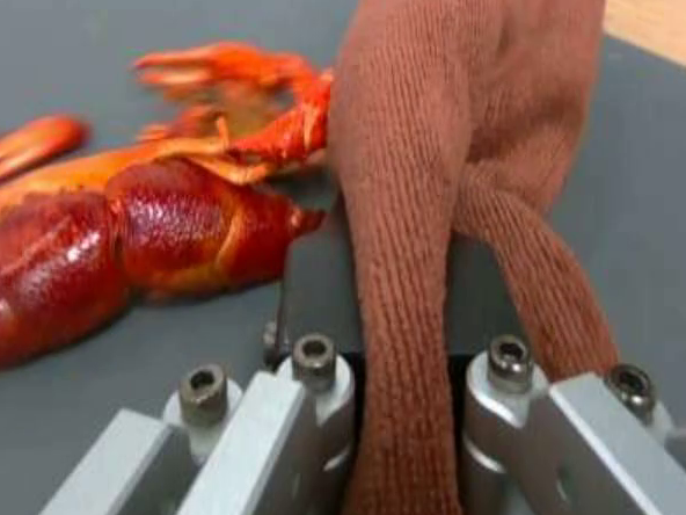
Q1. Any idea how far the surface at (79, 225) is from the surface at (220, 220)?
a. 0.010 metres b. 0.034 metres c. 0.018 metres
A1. b. 0.034 metres

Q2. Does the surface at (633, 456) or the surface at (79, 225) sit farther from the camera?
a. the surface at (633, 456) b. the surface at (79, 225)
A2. b. the surface at (79, 225)

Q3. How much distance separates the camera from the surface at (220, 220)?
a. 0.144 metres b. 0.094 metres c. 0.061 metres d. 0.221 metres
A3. a. 0.144 metres

